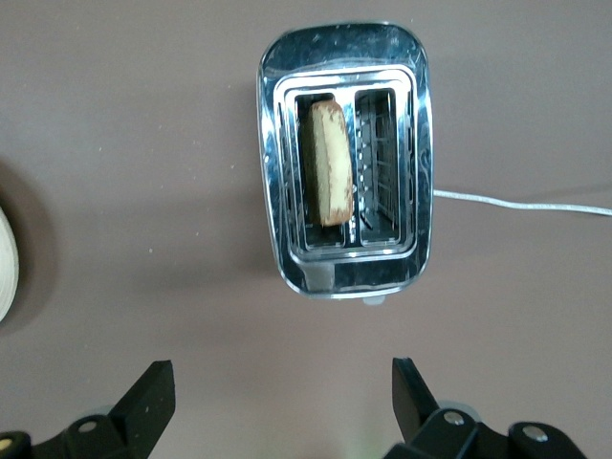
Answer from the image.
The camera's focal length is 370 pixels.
What's your best estimate of how long the silver two-slot toaster @ (368, 67) is (m)? Digits only.
Answer: 0.243
Determine the physical width of the silver two-slot toaster @ (368, 67). In m, please. Digits only.
Answer: 0.157
How far back from the lens is the silver two-slot toaster @ (368, 67) (m)? Digits only.
Answer: 0.312
